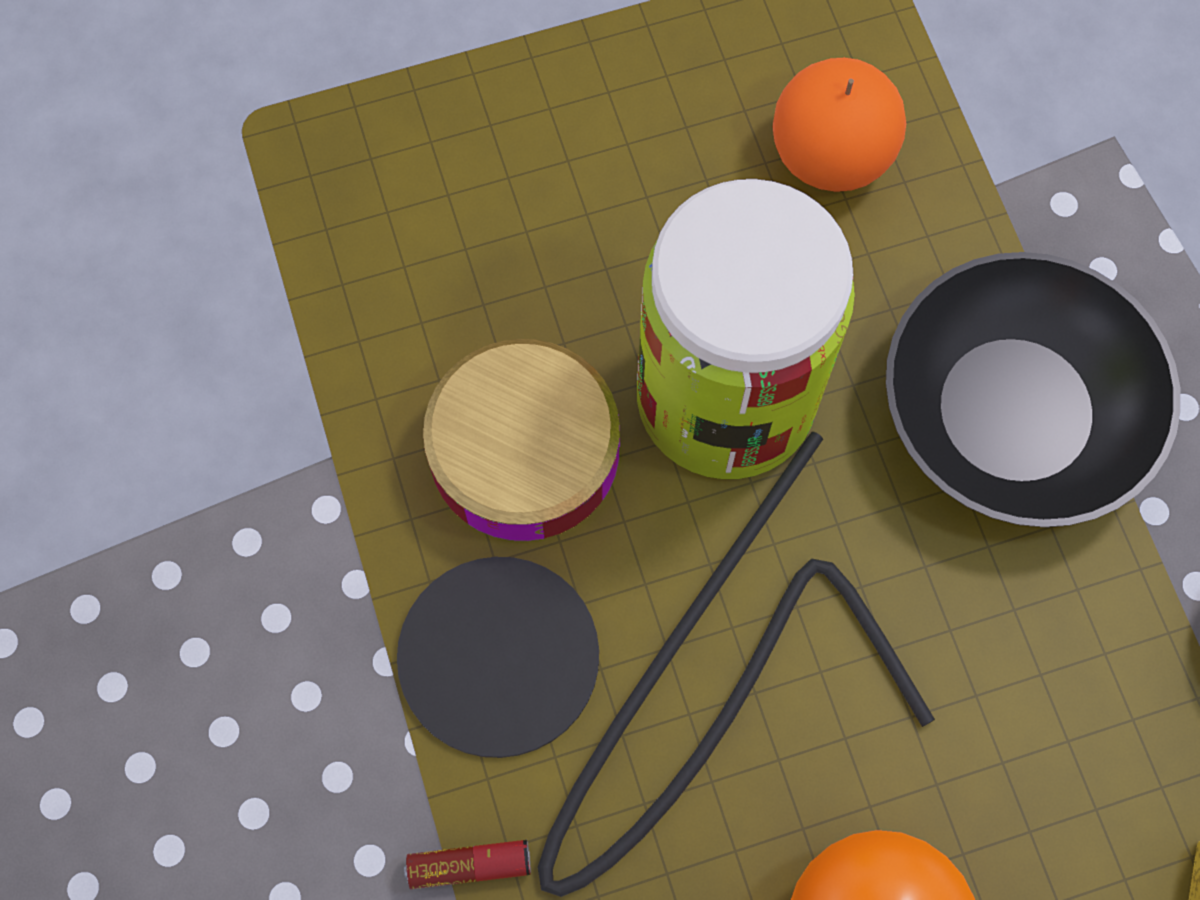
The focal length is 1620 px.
In this image, is the bowl at column 1033, row 389 narrower than 5 cm? (Y/N) Answer: N
Looking at this photo, is the coaster at column 498, row 657 or the jar at column 741, row 326 farther from where the picture was taken? Answer: the coaster
Determine whether the jar at column 741, row 326 is narrower than 6 cm. (Y/N) Answer: N
What's the actual width across the coaster at column 498, row 657? Answer: 8.6 cm
Report the depth value at the battery at column 467, row 864. Answer: 66.0 cm
What is the direct line distance between the coaster at column 498, row 657 and the battery at column 467, row 864? Answer: 8.8 cm
distance camera the bowl at column 1033, row 389 Answer: 73.7 cm
